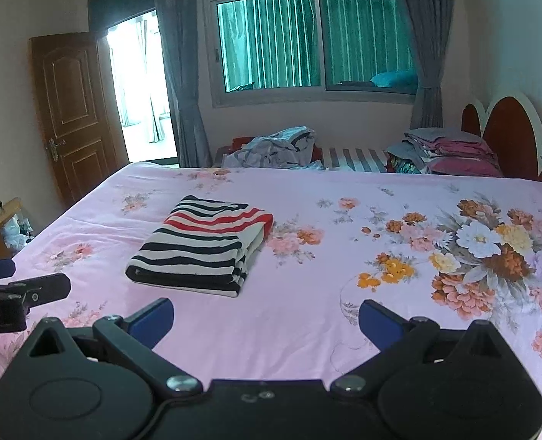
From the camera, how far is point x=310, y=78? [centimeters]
about 228cm
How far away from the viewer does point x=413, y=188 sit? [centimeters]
about 75cm
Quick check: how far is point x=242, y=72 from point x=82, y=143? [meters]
about 1.55m
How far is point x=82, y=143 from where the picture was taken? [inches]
about 80in
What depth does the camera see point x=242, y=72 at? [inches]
about 91in
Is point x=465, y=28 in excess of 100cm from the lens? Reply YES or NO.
YES
